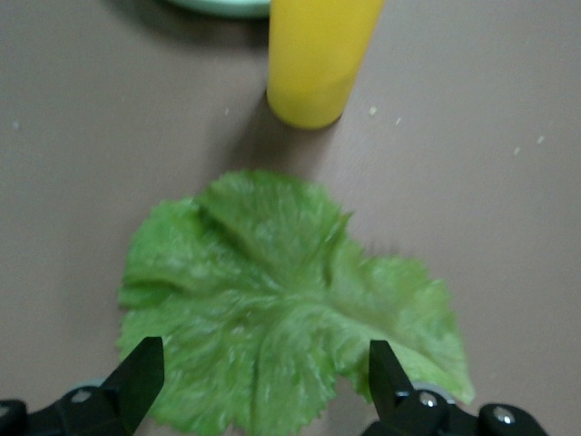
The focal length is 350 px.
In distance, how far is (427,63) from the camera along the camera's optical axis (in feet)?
0.75

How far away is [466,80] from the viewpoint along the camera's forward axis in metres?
0.23

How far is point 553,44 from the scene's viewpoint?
0.24 metres

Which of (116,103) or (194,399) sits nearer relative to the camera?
(194,399)

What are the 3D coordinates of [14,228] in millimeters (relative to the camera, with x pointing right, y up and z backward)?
(-138, -4, -172)

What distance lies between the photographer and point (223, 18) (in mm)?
225

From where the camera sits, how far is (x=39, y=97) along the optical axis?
7.75 inches

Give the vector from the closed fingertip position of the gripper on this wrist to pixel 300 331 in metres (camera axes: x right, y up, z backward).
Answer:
(0.014, 0.011, 0.010)

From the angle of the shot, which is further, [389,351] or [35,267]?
[35,267]

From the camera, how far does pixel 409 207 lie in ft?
0.64

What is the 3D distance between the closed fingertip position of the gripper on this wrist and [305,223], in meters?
0.06

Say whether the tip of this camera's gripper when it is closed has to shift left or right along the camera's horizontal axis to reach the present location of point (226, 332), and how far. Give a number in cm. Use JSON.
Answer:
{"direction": "left", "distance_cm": 1.9}

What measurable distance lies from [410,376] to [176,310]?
0.353 feet

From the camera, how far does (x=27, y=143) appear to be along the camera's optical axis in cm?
18.7

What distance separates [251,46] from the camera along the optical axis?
220mm

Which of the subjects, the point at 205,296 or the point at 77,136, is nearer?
the point at 205,296

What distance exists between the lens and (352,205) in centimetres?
19.2

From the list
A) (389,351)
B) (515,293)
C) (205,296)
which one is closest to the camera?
(389,351)

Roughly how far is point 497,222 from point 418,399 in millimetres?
130

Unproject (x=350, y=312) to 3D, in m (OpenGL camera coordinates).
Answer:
(0.026, -0.042, -0.160)

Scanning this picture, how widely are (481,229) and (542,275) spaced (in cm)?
3.9

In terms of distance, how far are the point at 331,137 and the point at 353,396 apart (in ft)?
0.45

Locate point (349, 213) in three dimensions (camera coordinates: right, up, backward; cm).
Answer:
(3.0, 0.3, -18.5)

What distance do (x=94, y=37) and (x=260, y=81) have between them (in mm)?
105

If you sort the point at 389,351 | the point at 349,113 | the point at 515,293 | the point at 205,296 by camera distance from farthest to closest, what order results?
the point at 349,113, the point at 515,293, the point at 205,296, the point at 389,351

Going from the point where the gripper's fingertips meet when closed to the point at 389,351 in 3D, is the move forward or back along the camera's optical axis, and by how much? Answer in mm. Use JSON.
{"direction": "back", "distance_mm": 30}

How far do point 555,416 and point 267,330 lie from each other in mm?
143
